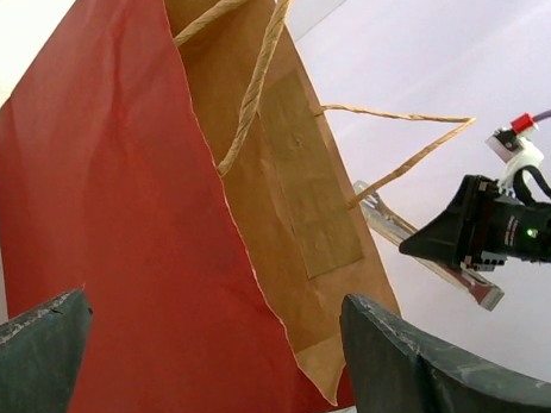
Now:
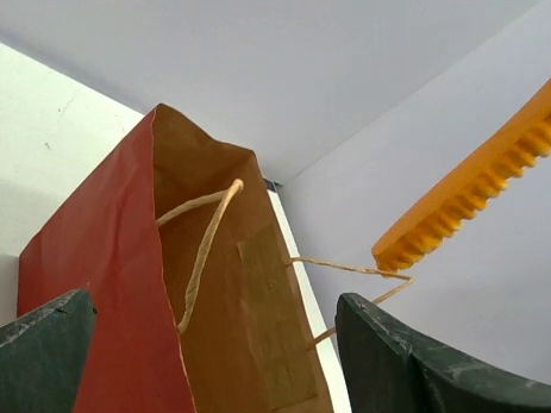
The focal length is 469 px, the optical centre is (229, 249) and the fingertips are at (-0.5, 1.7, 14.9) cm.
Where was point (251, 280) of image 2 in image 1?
[273, 137]
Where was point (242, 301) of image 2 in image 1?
[263, 163]
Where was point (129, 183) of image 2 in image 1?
[126, 4]
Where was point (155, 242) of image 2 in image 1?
[175, 65]
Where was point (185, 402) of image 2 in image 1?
[234, 259]
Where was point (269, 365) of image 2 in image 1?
[303, 230]
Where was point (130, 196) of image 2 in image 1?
[130, 19]
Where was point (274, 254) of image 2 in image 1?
[300, 103]
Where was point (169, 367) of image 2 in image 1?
[208, 219]
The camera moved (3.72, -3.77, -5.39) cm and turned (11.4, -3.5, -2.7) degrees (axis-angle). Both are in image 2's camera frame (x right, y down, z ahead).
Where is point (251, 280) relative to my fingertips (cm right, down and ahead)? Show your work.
Same point in image 1: (273, 137)
Lens distortion: small
With the camera's turn undone = (273, 137) rotated by (-11.4, 3.5, 2.7) degrees = (304, 235)
Shift in x = 304 - 251 = 53 px
Pixels from centre = 304 - 229 = 75 px
Depth = (focal length * move right - pixels from centre * move ahead) / shift = (469 * 3.72 - 75 * (-5.39)) / 53 = (1744.68 - (-404.25)) / 53 = 2148.93 / 53 = 40.5 cm
Right of the camera = (x - centre x) * depth / focal length = (251 - 229) * 40.5 / 469 = 1.9 cm
Down from the camera = (y - centre y) * depth / focal length = (280 - 249) * 40.5 / 469 = 2.7 cm
From the fingertips = (right, down, depth) - fingertips = (1.9, 2.7, 40.5) - (-0.5, 1.7, 14.9) = (2.4, 1.0, 25.6) cm
Between the fingers? no
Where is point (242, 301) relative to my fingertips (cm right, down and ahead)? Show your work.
Same point in image 1: (263, 163)
Lens distortion: small
With the camera's turn undone = (263, 163) rotated by (-11.4, 3.5, 2.7) degrees = (293, 259)
Shift in x = 293 - 242 = 51 px
Pixels from centre = 293 - 229 = 64 px
Depth = (focal length * move right - pixels from centre * move ahead) / shift = (469 * 3.72 - 64 * (-5.39)) / 51 = (1744.68 - (-344.96)) / 51 = 2089.64 / 51 = 41.0 cm
Right of the camera = (x - centre x) * depth / focal length = (242 - 229) * 41.0 / 469 = 1.1 cm
Down from the camera = (y - centre y) * depth / focal length = (301 - 249) * 41.0 / 469 = 4.5 cm
From the fingertips = (right, down, depth) - fingertips = (1.1, 4.5, 41.0) - (-0.5, 1.7, 14.9) = (1.6, 2.8, 26.1) cm
Between the fingers? no
